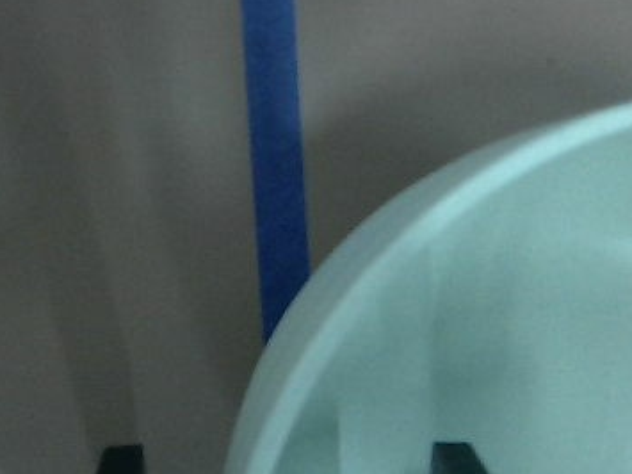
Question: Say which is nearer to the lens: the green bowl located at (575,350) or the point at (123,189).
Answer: the point at (123,189)

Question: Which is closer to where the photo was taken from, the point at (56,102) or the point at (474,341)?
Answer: the point at (56,102)

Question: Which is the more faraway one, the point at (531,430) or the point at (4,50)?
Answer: the point at (531,430)

